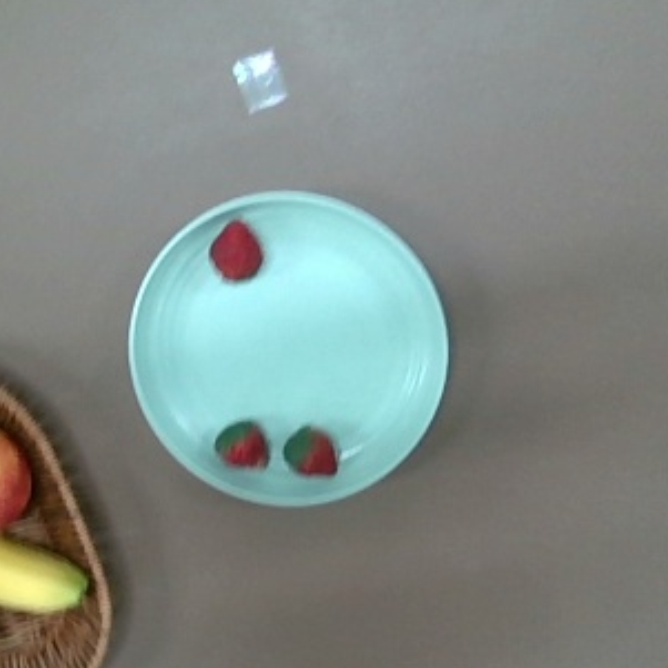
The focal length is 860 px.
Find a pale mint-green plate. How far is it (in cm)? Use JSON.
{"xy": [331, 342], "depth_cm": 55.3}
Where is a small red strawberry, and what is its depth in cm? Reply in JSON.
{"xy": [236, 254], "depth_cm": 51.5}
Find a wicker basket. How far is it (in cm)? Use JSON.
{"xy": [45, 655], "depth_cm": 62.0}
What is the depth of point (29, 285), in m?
0.552
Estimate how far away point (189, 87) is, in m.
0.514
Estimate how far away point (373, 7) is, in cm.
49.8
